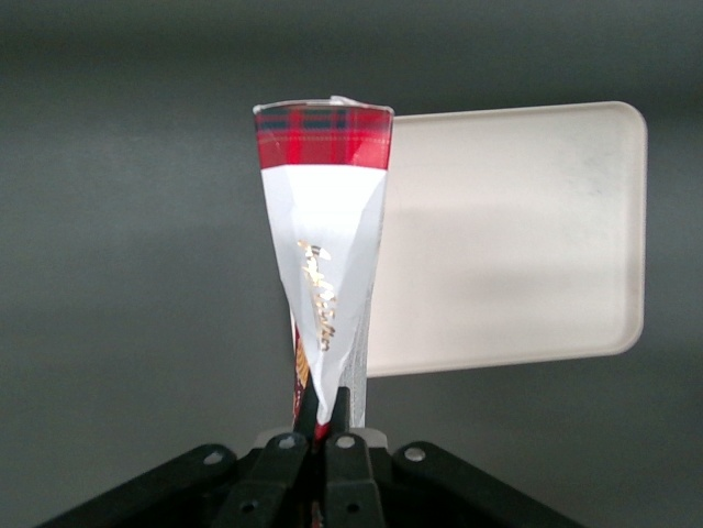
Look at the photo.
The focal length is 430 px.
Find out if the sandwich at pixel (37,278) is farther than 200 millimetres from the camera No sandwich in view, so I can't say.
